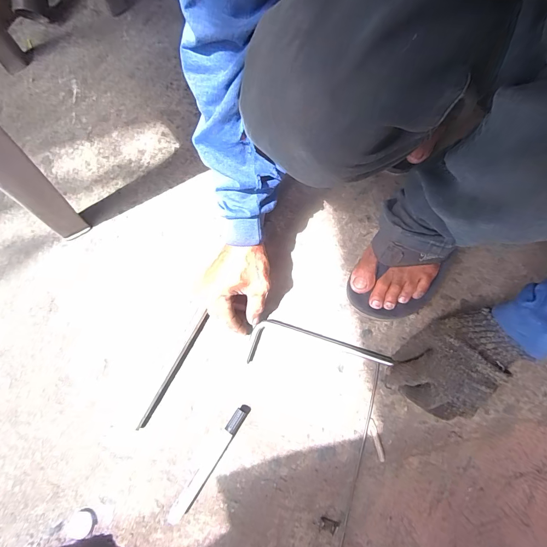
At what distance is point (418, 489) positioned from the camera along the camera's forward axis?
15.29 inches

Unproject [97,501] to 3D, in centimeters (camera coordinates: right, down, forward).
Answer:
(-21.2, 27.4, 38.1)

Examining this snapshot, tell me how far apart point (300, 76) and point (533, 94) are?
13.4cm

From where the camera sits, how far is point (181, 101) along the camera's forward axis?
1.867 ft

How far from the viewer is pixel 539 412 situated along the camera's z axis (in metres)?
0.402

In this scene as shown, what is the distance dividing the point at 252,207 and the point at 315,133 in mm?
162

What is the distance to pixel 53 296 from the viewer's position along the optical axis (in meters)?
0.466

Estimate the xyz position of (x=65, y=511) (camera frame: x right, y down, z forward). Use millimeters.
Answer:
(-248, 283, 378)

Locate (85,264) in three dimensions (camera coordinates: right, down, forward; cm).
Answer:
(-28.7, -1.4, 48.0)

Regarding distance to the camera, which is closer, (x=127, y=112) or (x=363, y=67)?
(x=363, y=67)

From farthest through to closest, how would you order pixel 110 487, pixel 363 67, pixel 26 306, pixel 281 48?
pixel 26 306 → pixel 110 487 → pixel 281 48 → pixel 363 67

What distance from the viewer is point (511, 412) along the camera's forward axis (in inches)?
15.88

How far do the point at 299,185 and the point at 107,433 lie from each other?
44.3 centimetres

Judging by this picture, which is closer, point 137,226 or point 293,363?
point 293,363

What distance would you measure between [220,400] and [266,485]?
113 mm

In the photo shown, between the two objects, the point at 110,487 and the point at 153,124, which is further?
the point at 153,124

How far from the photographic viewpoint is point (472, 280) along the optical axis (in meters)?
0.454

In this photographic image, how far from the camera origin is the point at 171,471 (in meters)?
0.393

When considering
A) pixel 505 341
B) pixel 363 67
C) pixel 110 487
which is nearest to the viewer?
pixel 363 67

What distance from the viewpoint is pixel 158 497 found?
1.258ft

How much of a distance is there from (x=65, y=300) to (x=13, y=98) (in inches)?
16.83

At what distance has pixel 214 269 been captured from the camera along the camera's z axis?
40.1 cm

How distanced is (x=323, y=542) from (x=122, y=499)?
24.3 centimetres
